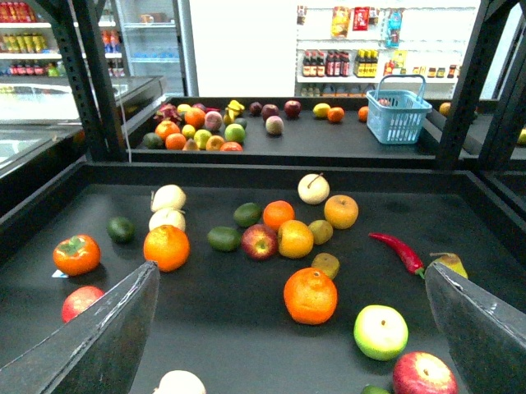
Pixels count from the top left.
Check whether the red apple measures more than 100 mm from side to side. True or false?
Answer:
false
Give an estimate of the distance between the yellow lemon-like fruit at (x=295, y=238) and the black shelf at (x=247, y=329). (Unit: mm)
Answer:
224
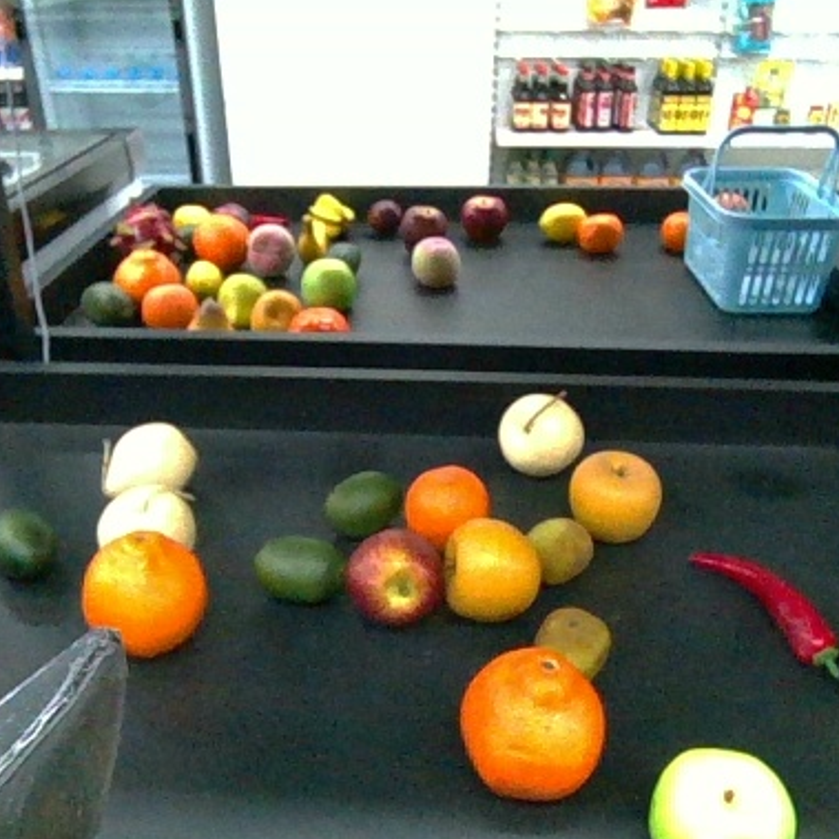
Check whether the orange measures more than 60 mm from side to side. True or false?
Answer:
true
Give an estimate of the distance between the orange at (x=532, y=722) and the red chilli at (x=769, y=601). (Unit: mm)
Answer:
302
